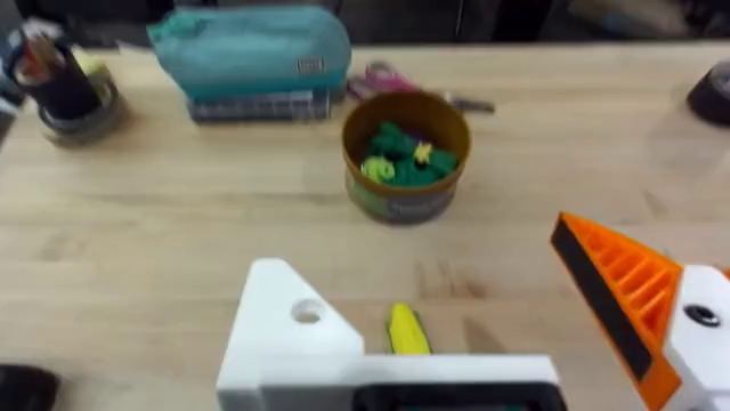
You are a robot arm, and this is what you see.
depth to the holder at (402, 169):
0.464m
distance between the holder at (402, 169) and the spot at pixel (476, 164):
0.127m
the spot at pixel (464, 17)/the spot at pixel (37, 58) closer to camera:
The spot at pixel (37, 58)
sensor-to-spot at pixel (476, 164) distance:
0.537m
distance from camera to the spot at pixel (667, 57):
0.635m
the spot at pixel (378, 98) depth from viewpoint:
0.468m
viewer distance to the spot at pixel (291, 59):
0.524m
